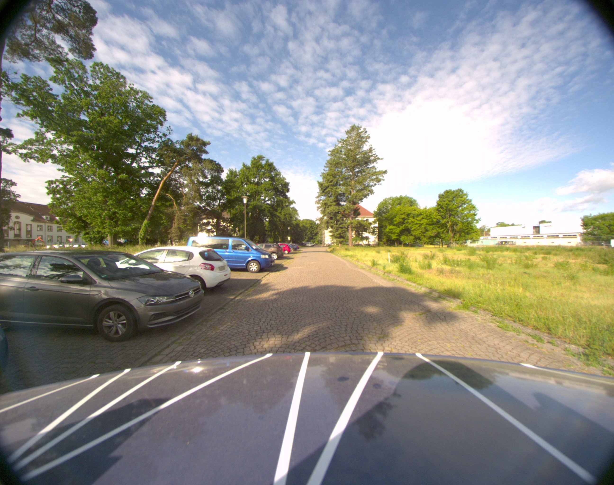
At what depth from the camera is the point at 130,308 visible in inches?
135

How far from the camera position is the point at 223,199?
4908 cm

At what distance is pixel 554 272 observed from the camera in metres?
9.94

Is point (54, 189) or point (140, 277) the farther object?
point (54, 189)

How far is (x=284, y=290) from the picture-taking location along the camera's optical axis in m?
7.64

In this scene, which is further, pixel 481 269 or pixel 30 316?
pixel 481 269

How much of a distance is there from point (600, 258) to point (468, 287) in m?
12.9

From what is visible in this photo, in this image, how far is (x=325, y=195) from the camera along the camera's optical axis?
5375 centimetres

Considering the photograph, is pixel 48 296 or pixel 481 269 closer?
pixel 48 296

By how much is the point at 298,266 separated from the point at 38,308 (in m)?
12.9

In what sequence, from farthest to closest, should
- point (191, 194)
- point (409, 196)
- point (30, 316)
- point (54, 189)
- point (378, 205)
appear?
point (378, 205)
point (409, 196)
point (54, 189)
point (191, 194)
point (30, 316)

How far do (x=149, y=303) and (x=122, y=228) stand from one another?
3790 cm

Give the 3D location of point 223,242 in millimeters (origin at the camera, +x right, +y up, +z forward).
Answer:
(-4629, 125, 11739)

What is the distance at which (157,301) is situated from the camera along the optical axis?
12.2 ft

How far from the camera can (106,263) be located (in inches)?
172

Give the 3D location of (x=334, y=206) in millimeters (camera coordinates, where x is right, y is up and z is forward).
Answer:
(6209, 9220, 51764)

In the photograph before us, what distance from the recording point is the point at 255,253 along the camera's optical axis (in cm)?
1161

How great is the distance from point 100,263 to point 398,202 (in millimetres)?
76974

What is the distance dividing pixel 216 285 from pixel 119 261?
2.46 m

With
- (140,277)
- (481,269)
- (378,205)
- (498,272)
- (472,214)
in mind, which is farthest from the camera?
(378,205)

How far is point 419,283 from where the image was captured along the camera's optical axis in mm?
8215

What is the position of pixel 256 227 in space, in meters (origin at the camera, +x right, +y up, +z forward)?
(-13.89, 4.70, 58.29)

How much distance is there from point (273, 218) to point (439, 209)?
46.8 metres
